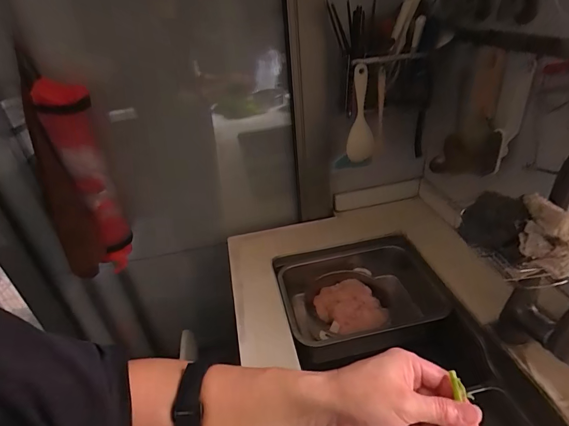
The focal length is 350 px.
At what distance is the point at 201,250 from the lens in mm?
1035

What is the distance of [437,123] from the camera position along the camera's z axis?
0.895m

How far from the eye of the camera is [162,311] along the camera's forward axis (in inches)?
42.77

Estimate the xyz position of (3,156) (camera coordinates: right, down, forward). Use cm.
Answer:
(-66.7, -13.4, 80.9)

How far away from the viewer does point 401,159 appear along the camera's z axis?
38.83 inches

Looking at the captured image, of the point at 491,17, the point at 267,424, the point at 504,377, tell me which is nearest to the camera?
the point at 267,424

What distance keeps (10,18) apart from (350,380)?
0.812 metres

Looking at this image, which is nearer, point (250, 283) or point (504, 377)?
point (504, 377)

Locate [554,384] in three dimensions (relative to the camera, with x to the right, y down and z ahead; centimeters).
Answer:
(42.4, 27.0, 56.5)

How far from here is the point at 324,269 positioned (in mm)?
926

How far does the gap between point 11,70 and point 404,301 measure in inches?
38.65

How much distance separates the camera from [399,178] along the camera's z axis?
1025mm

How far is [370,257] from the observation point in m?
0.949

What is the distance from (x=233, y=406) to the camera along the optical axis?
0.323m

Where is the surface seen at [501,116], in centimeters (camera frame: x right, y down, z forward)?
(45.1, -20.1, 74.4)

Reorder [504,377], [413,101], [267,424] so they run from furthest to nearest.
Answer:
[413,101] → [504,377] → [267,424]

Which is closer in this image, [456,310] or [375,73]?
[456,310]

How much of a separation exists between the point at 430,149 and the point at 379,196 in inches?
8.07

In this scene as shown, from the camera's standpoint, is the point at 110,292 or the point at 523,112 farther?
the point at 110,292

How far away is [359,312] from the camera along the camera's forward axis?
33.91 inches

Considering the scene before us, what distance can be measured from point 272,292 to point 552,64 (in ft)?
2.193

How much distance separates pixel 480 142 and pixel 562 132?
257 mm

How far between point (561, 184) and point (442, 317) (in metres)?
0.370
